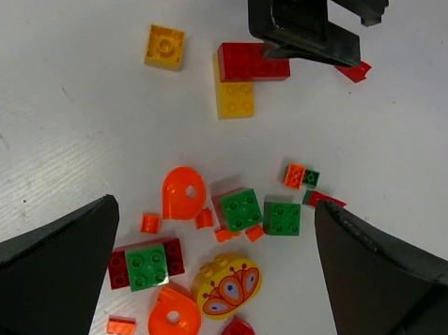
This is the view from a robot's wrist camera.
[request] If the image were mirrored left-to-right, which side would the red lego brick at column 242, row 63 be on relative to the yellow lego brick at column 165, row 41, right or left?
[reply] left
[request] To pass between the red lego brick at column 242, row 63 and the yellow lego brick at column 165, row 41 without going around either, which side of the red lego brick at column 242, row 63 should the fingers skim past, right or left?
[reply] left
